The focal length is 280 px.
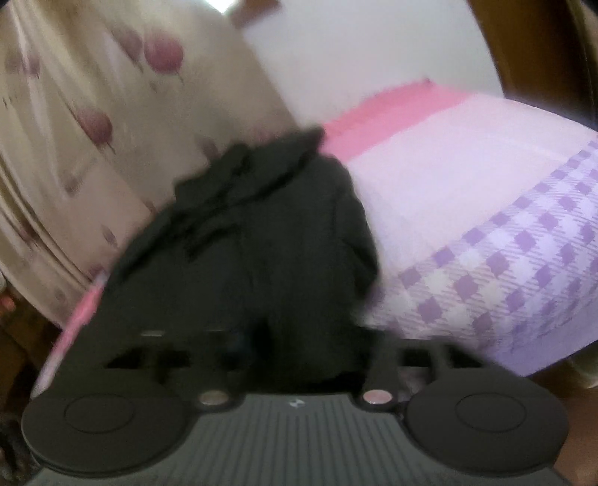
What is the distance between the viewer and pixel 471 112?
297 millimetres

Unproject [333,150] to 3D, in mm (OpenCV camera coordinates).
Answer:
(55, -171, 434)

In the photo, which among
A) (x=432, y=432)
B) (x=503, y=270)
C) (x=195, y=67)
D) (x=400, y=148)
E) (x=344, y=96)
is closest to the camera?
(x=432, y=432)

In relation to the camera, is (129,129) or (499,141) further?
(129,129)

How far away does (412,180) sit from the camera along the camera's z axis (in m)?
0.25

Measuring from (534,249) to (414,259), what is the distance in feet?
0.27

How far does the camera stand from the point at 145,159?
2.171 feet

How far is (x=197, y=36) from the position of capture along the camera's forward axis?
0.48 metres

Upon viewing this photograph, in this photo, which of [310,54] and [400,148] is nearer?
[400,148]

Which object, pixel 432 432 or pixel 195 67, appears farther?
pixel 195 67

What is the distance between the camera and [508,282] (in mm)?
125

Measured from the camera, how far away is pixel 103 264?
879 millimetres

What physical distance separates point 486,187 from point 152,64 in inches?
28.11

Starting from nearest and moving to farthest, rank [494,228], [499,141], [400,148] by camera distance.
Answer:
[494,228], [499,141], [400,148]

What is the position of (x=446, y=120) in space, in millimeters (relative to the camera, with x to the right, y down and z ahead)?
(199, -182, 312)

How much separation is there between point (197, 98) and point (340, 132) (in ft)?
1.21

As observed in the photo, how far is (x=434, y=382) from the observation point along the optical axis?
0.06 meters

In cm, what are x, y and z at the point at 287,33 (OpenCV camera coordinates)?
(-3.1, -53.3, 51.9)

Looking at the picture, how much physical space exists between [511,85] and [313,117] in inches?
24.47

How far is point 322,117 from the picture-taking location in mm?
648

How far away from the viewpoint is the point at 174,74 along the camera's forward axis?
521 mm

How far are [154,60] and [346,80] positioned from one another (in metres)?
0.48

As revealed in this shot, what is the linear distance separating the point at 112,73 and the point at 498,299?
0.86 metres
